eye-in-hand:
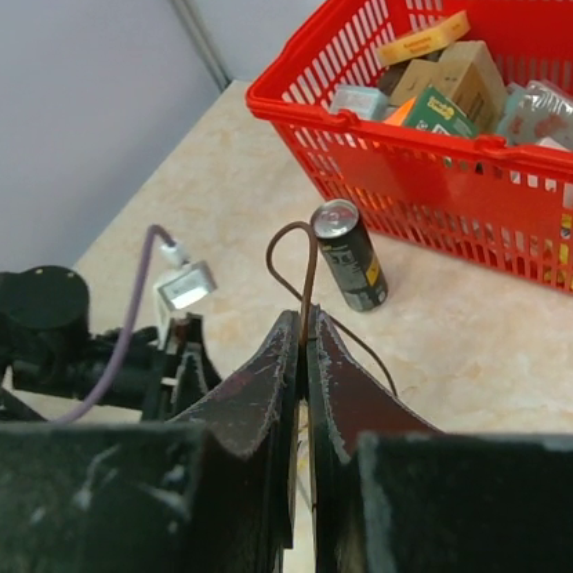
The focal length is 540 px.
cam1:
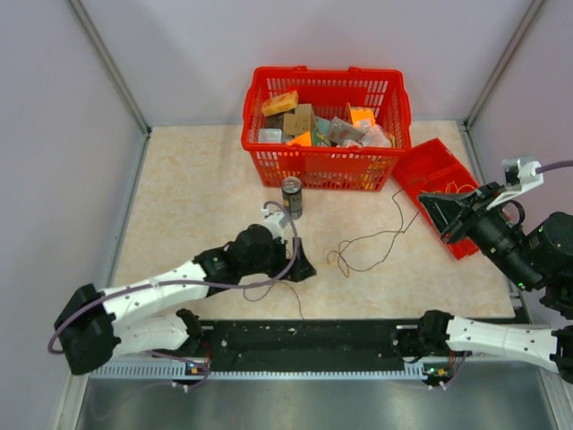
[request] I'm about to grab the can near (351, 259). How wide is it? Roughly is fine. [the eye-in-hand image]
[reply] Around 5 centimeters
